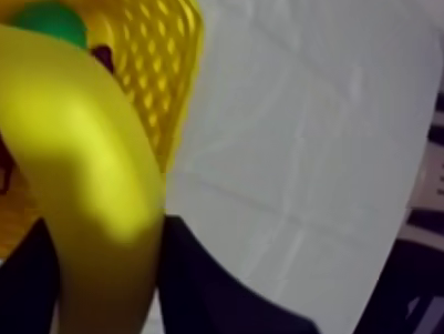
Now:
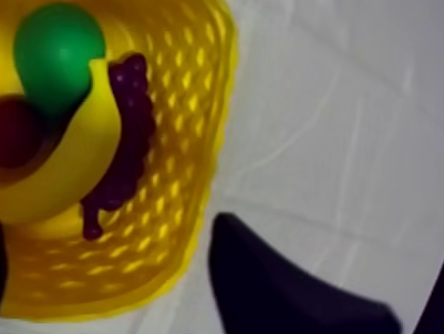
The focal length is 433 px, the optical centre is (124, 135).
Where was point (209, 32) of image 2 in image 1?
[180, 25]
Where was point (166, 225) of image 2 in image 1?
hidden
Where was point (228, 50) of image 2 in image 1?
[195, 40]
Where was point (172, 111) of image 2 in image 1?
[142, 90]
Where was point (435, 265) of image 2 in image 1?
[377, 258]
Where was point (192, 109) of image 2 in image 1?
[161, 88]
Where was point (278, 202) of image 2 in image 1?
[230, 183]
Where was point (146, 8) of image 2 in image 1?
[127, 2]
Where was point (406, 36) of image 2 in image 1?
[355, 45]
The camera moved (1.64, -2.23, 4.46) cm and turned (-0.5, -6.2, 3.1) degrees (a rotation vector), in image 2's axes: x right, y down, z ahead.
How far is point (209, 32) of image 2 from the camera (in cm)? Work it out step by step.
In image 1: (180, 25)
Lens distortion: small
Without the rotation = (180, 25) rotated by (0.5, 6.2, -3.1) degrees = (222, 15)
Shift in y = 15 − 32 = -17 px
Pixels from centre = 15 − 135 = -120 px
Depth = (focal length × move down − pixels from centre × move ahead) ÷ shift = (433 × (-2.23) − (-120) × 4.46) ÷ (-17) = (-965.59 − (-535.2)) ÷ (-17) = -430.39 ÷ (-17) = 25.3 cm
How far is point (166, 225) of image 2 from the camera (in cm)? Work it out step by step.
In image 1: hidden, so can't triangulate
Depth by eye ≈ 27.6 cm
